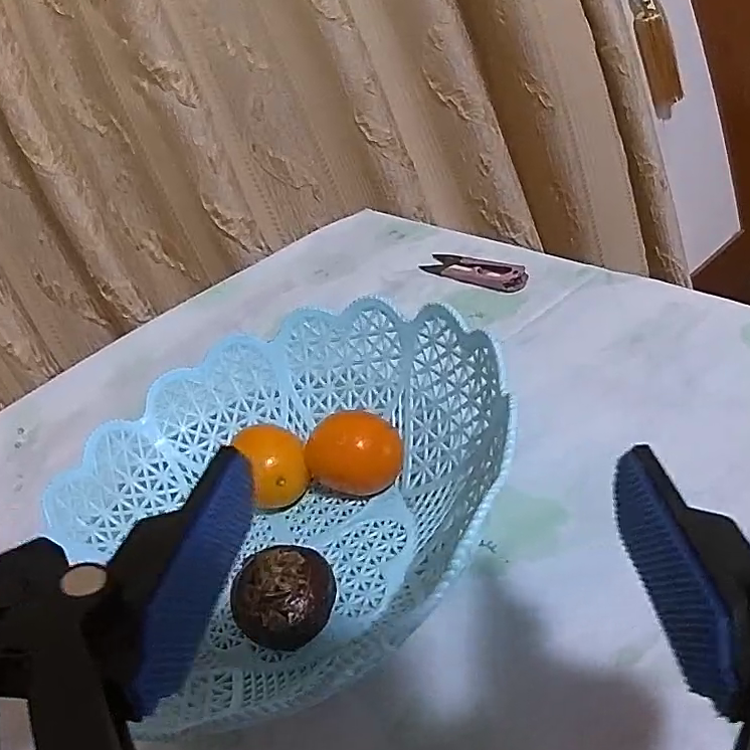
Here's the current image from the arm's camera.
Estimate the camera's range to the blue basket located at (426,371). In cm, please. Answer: about 26.0 cm
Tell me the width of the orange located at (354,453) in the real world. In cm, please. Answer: about 3.8 cm
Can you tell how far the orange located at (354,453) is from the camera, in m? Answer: about 0.232 m
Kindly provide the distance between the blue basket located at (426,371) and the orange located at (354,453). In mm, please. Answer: about 49 mm
